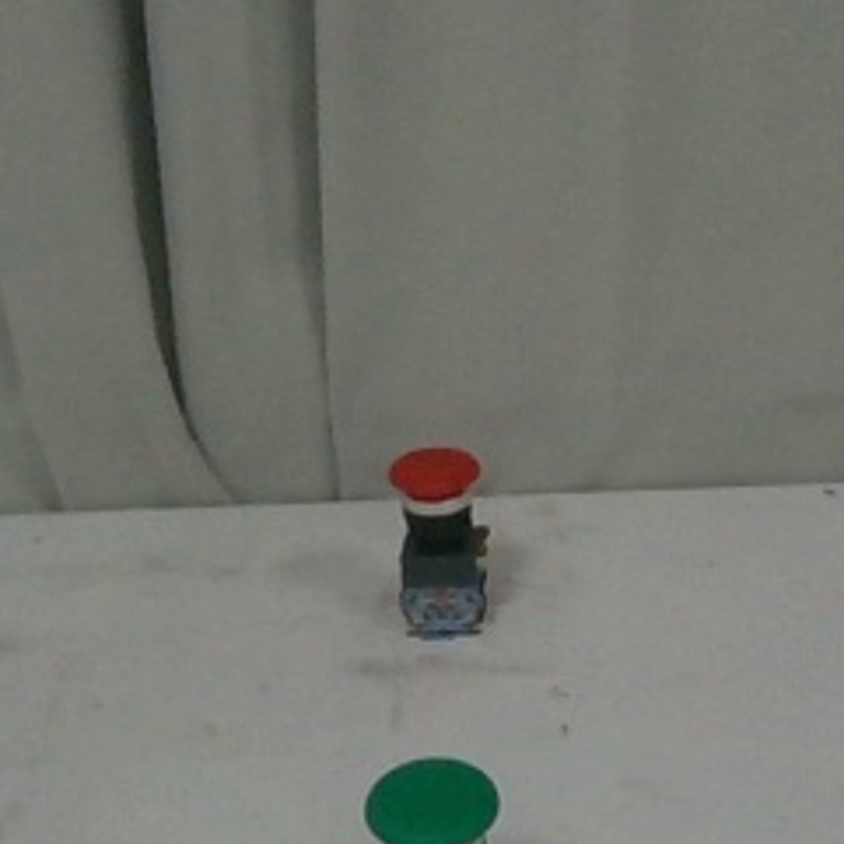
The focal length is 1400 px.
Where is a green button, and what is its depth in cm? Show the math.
Location: (432, 807)
Edge pixels: (365, 808), (495, 808)
Apparent span = 495 − 365 = 130 px
True span ≈ 3.6 cm
Depth = focal length × true span / apparent span = 1400 × 3.6 / 130 = 38.8 cm
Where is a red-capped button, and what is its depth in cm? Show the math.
Location: (432, 474)
Edge pixels: (390, 476), (478, 476)
Apparent span = 478 − 390 = 88 px
True span ≈ 3.6 cm
Depth = focal length × true span / apparent span = 1400 × 3.6 / 88 = 57.3 cm
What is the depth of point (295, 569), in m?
0.652
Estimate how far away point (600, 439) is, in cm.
69.0
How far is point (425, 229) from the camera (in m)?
0.614
